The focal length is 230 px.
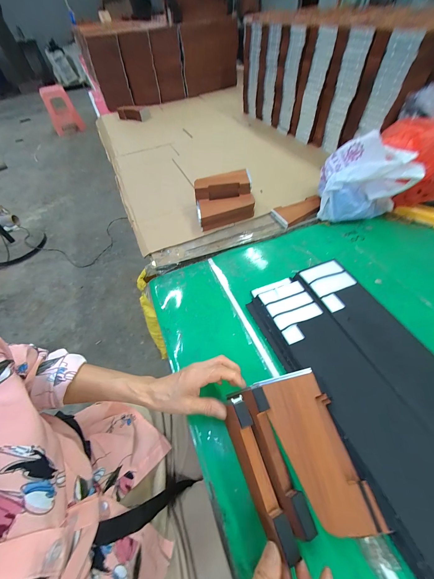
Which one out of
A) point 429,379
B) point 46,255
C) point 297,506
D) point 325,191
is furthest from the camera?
point 46,255

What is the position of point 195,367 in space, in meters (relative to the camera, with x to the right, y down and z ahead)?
(-0.029, 0.106, 0.308)

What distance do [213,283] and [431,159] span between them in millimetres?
531

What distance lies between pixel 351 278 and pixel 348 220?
216 millimetres

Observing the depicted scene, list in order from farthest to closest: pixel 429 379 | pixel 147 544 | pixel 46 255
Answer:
pixel 46 255 > pixel 429 379 > pixel 147 544

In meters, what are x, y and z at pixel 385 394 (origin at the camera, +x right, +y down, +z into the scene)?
(0.241, 0.150, 0.323)

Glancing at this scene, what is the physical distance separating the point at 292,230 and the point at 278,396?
17.20 inches

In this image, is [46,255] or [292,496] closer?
[292,496]

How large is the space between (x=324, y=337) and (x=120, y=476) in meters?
0.368

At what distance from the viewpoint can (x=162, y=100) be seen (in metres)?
1.579

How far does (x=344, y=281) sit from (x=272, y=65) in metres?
1.029

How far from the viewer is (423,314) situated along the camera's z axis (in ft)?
1.396

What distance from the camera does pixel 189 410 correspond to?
290 millimetres

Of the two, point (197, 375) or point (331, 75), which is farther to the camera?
point (331, 75)

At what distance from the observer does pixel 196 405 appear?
11.53 inches

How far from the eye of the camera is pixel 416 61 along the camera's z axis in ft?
1.732

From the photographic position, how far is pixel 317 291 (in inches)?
17.47

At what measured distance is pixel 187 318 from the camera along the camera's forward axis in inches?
17.64

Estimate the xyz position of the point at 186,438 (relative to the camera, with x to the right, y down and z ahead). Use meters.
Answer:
(-0.058, 0.288, 0.435)

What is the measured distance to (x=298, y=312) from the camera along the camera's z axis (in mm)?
412

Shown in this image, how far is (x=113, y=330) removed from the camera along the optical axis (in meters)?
1.248

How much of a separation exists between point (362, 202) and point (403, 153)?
118 millimetres
